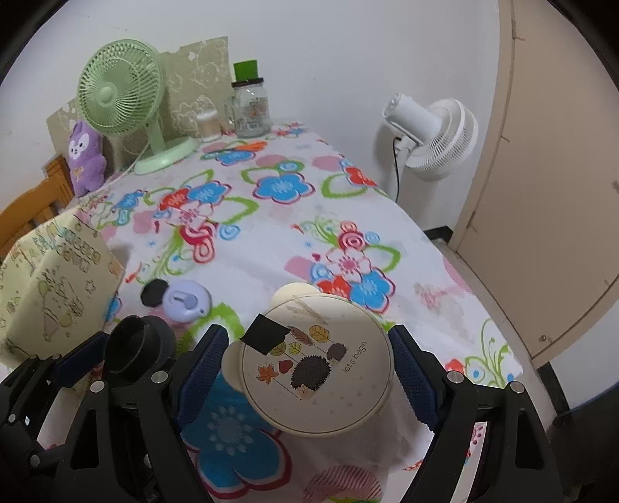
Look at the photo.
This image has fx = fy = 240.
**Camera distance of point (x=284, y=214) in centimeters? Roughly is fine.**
26

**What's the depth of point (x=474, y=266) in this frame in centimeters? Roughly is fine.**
109

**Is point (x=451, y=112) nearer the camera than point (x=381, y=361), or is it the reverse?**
point (x=381, y=361)

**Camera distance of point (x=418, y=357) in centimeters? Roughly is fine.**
8

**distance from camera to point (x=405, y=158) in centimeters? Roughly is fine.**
62

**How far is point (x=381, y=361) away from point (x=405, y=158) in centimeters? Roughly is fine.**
68

